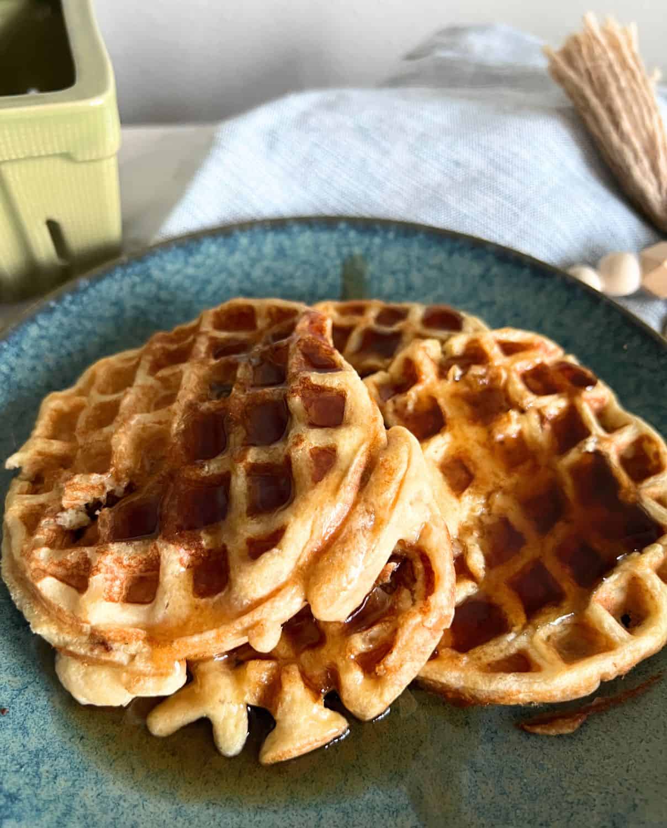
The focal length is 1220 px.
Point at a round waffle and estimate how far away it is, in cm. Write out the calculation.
Pixel: (334, 647)
Edge pixels: (217, 743), (448, 550)
Apparent size = sqrt((448 - 217)**2 + (743 - 550)**2) = 301 px
Physical size ~ 7.2 cm
Distance from the camera = focal length * physical size / apparent size = 1220 * 7.2 / 301 = 29.2 cm
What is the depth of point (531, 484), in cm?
32.6
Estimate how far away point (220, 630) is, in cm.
27.9
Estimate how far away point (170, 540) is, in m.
0.289
